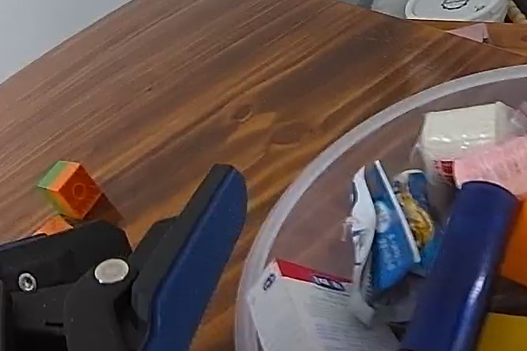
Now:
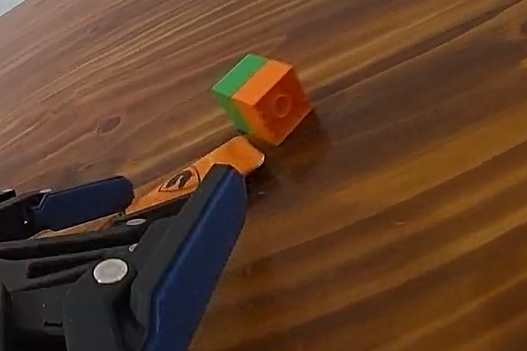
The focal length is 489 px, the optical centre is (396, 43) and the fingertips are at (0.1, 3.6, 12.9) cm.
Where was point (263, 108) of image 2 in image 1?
[66, 193]
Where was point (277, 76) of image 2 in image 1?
[72, 170]
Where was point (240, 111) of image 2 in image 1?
[54, 198]
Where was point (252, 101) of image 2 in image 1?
[57, 188]
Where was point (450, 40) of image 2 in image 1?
[188, 132]
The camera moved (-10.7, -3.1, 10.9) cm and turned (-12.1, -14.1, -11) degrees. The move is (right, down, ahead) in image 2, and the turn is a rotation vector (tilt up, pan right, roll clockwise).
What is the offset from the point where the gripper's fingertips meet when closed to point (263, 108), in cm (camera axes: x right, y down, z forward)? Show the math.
Match in image 1: (66, 193)
Lens distortion: too large to triangulate
Depth by eye ≈ 23.5 cm
Right of the camera ≈ -6.6 cm
Down from the camera ≈ 3.2 cm
From the fingertips = (right, down, depth) − fingertips = (-6.6, 3.2, 23.5) − (0.1, 3.6, 12.9) = (-6.7, -0.4, 10.6) cm
Would closing now pinch that exact spot? no
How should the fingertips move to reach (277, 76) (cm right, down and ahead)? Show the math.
Match in image 1: (72, 170)
Lens distortion: too large to triangulate
Depth by eye ≈ 24.1 cm
Right of the camera ≈ -6.0 cm
Down from the camera ≈ 1.7 cm
From the fingertips = (right, down, depth) − fingertips = (-6.0, 1.7, 24.1) − (0.1, 3.6, 12.9) = (-6.1, -1.9, 11.2) cm
Would closing now pinch that exact spot? no
